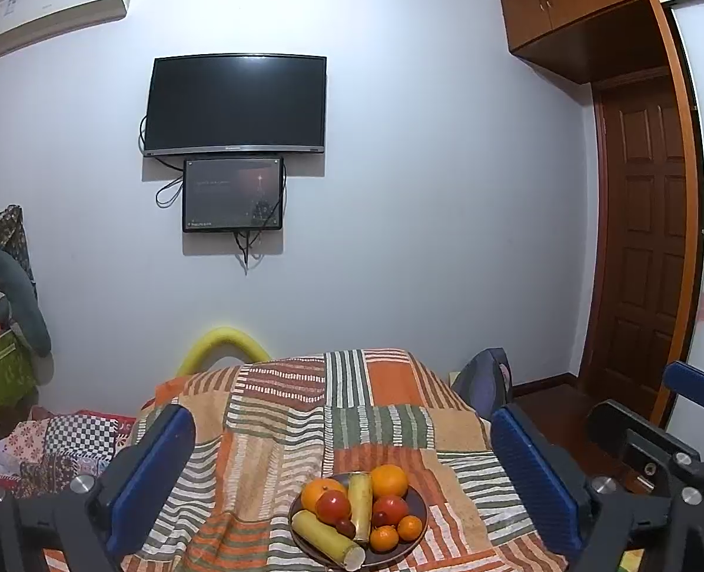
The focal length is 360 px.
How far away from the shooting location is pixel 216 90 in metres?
1.182

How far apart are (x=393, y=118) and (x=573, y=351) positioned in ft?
5.890

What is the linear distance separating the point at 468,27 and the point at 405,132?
790 mm

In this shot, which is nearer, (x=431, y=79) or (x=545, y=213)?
(x=431, y=79)

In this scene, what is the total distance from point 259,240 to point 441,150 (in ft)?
2.964

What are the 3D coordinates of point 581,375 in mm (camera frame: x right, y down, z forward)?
(1483, 558, 1945)

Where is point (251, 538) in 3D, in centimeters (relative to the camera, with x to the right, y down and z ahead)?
(-13.2, 33.2, 38.0)

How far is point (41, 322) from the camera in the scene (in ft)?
3.624

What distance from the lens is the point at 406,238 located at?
5.151 feet

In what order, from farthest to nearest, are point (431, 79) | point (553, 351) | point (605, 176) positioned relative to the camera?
point (553, 351) > point (605, 176) > point (431, 79)

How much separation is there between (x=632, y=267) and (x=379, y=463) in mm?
1878

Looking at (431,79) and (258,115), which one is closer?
(258,115)

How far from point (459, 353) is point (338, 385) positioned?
3.736ft

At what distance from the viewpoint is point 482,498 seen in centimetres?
44.0

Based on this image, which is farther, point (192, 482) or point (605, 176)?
point (605, 176)

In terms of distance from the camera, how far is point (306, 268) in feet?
4.830

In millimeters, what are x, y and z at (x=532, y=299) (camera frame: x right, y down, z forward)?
(1007, 67, 1845)

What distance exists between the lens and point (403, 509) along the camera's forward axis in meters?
0.401

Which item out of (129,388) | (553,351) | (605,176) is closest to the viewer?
(129,388)

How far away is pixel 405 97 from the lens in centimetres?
146.5

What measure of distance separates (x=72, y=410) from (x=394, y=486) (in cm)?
161.5

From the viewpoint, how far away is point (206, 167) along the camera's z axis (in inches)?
48.13

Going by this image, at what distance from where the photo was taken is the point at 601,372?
1774 millimetres
